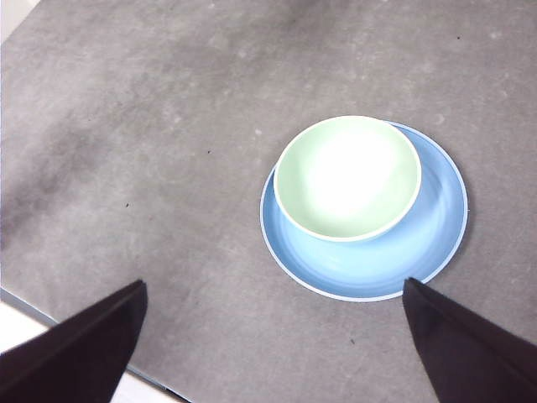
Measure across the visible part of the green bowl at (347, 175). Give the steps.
Physical size ≈ 14.0 cm
Edge pixels: (274, 178), (420, 178)
Size in pixels = 420 - 274 = 146 px
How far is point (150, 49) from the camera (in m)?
0.610
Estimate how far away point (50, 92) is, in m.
0.623
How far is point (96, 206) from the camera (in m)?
0.489
